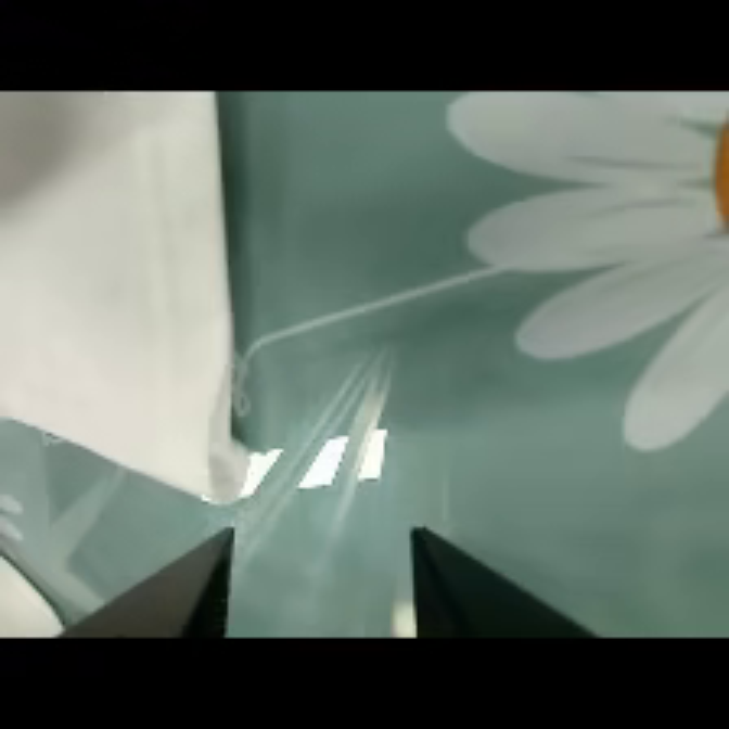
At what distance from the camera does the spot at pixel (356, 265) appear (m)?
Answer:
Approximately 0.167 meters.
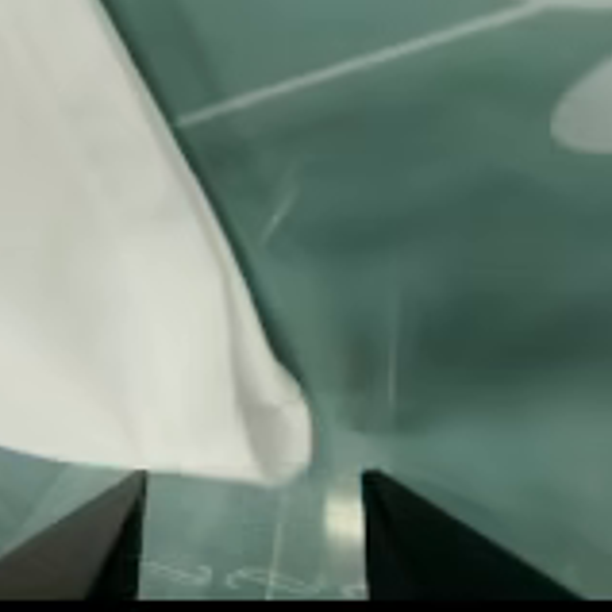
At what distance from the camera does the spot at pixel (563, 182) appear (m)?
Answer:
Approximately 0.135 meters.
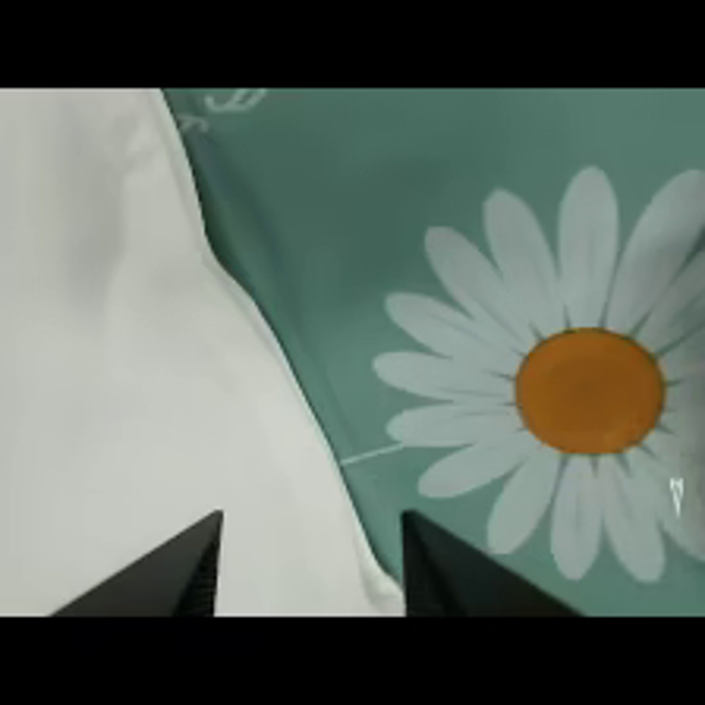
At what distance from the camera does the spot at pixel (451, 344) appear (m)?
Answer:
Approximately 0.224 meters.
